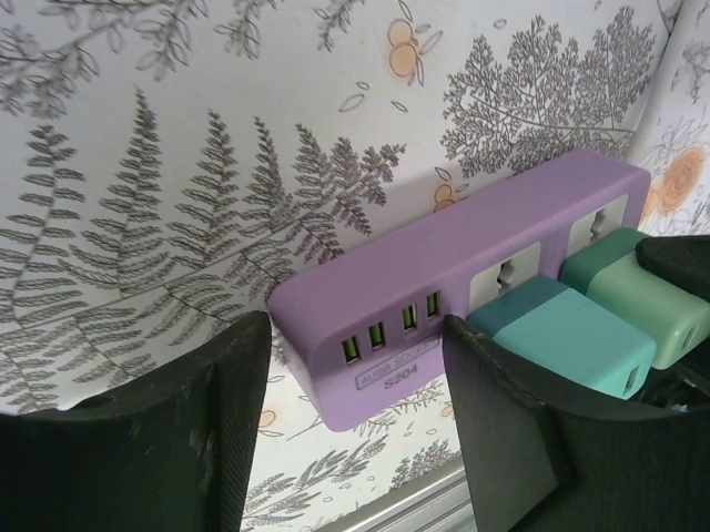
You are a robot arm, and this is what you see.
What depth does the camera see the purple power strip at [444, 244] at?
5.8 inches.
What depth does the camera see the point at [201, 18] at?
4.2 inches.
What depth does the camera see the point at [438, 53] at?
5.6 inches.
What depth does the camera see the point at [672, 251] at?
6.0 inches.
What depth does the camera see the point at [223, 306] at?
5.6 inches.
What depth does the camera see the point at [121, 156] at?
4.4 inches.
